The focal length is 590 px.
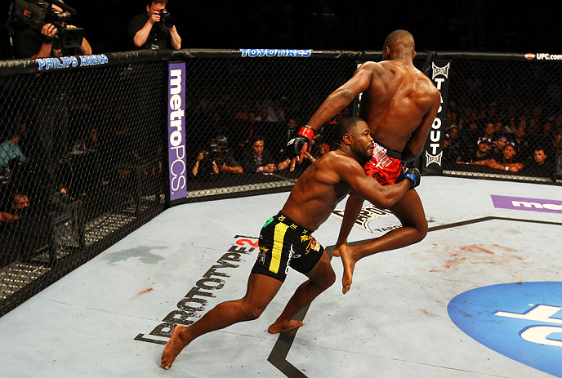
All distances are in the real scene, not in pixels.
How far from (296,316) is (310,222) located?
3.06 ft

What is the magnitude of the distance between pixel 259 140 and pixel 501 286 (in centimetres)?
324

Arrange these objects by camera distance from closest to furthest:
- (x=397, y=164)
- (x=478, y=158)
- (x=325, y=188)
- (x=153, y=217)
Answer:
(x=325, y=188) < (x=397, y=164) < (x=153, y=217) < (x=478, y=158)

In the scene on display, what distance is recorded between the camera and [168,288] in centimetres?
401

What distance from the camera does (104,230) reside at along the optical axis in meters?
4.84

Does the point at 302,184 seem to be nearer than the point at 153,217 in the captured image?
Yes

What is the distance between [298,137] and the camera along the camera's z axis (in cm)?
313

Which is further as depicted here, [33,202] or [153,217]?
[153,217]

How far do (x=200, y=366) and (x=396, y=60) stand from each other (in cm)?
210

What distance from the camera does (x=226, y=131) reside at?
23.0 feet

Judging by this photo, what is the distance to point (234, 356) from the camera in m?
3.24

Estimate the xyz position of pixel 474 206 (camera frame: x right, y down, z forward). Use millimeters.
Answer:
(1965, 174, 6004)

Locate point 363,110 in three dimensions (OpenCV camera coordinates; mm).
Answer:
(504, -482, 3625)

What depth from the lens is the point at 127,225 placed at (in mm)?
4957

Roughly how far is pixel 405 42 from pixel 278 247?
1.52 meters

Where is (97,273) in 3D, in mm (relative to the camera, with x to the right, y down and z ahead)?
(-1311, 601, 4219)

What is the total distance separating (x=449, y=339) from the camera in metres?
3.51

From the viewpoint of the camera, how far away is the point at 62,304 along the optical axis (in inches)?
148

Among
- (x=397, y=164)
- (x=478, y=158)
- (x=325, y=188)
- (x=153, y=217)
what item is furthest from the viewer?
(x=478, y=158)

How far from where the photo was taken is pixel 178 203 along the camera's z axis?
5742 mm

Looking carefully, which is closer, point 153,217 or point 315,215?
point 315,215

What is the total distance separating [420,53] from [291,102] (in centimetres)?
234

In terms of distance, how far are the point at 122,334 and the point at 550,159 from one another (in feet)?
20.8
